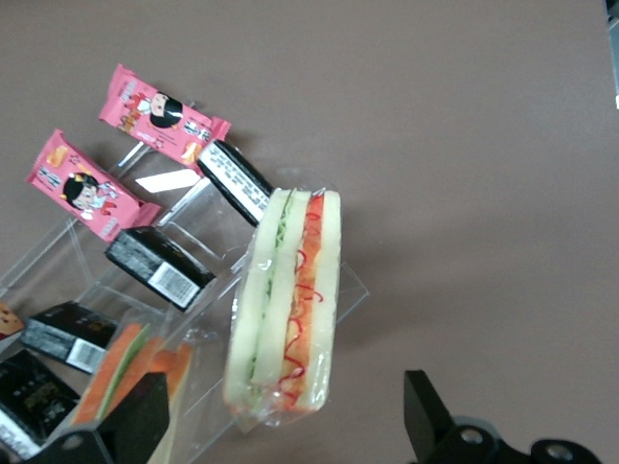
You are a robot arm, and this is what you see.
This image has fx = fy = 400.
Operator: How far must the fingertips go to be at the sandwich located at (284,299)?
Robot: 0.068 m
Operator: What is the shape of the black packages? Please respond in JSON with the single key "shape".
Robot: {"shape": "rectangular box"}
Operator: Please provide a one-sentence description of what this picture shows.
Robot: The picture shows a clear plastic container on a brownish-grey surface, holding wrapped sandwiches, pink snack packets and small black boxes, with the dark jaws of a gripper at the lower edge.
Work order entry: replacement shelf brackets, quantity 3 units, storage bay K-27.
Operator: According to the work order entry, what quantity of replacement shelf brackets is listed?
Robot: 3 units
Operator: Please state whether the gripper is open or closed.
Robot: The gripper is open.
